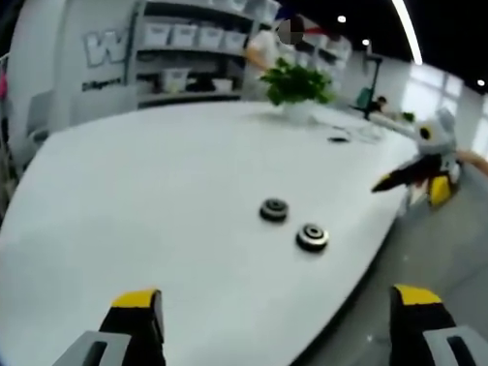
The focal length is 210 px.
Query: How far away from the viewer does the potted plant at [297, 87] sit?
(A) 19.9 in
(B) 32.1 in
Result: B
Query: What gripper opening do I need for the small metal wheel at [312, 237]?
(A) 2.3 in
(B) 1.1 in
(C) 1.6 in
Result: C
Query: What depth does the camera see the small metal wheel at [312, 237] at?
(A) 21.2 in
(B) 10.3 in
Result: B
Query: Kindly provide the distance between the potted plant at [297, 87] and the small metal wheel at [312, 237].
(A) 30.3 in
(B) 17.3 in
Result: A
